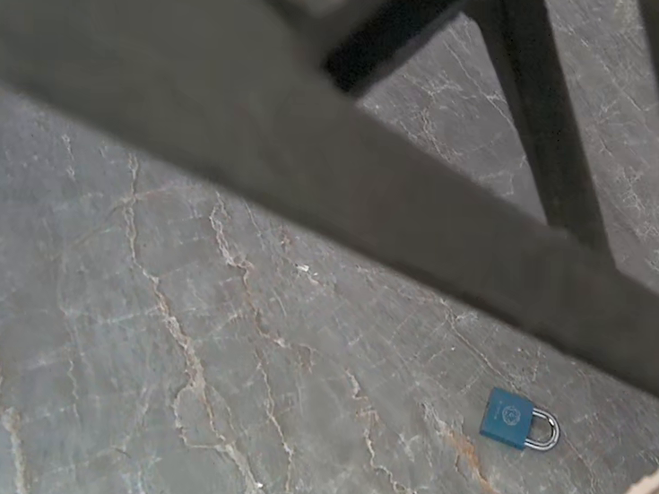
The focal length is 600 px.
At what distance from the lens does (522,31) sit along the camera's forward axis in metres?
0.112

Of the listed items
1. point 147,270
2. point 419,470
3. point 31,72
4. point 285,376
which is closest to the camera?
point 31,72

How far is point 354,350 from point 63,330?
0.133 metres

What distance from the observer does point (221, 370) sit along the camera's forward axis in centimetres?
32.8

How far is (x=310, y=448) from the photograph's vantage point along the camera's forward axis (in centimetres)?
30.7

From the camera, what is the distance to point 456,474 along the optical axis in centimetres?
29.9

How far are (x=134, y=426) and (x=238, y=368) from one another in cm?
4.8

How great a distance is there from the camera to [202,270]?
1.175 feet

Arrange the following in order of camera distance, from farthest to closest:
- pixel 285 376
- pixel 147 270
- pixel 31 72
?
pixel 147 270 > pixel 285 376 > pixel 31 72

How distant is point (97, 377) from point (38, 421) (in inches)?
1.06

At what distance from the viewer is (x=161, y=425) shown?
0.314 metres

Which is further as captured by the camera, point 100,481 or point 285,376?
point 285,376

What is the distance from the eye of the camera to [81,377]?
1.069 ft

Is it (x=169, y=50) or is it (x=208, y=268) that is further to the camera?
(x=208, y=268)

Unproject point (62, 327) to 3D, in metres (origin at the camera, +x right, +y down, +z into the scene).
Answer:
(-0.117, 0.037, 0.339)

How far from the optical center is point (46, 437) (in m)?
0.312

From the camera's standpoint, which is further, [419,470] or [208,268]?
[208,268]

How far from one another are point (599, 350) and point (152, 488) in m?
0.276

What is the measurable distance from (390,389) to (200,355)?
9.4cm

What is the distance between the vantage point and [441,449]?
30.6cm

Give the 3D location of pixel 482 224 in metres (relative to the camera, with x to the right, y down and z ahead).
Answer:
(0.014, -0.002, 0.053)

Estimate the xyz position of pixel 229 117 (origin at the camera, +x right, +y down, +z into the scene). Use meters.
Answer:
(-0.006, -0.008, 0.047)

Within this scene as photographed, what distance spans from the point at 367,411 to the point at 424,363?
0.040 meters
